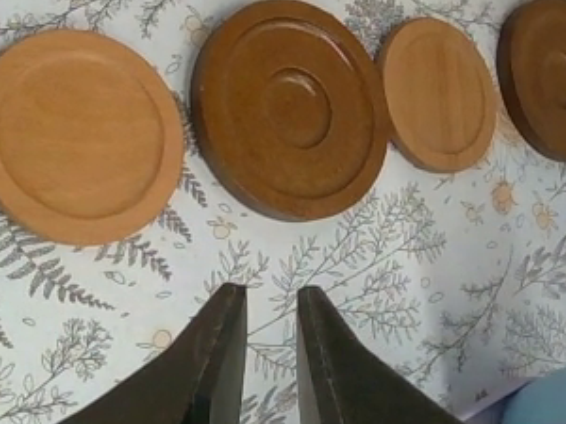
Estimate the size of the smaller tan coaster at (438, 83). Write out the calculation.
True size: about 8.8 cm
Edge pixels: (426, 19), (456, 171)
Size in pixels = sqrt((456 - 426)^2 + (171 - 19)^2) = 155 px
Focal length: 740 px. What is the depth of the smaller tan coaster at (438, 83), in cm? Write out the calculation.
Distance from the camera = focal length * true size / size in pixels = 740 * 8.8 / 155 = 42.0 cm
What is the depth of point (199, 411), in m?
0.084
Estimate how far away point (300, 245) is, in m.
0.360
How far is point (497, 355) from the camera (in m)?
0.426
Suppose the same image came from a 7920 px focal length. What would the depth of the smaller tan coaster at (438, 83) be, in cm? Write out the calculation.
Distance from the camera = focal length * true size / size in pixels = 7920 * 8.8 / 155 = 449.7 cm
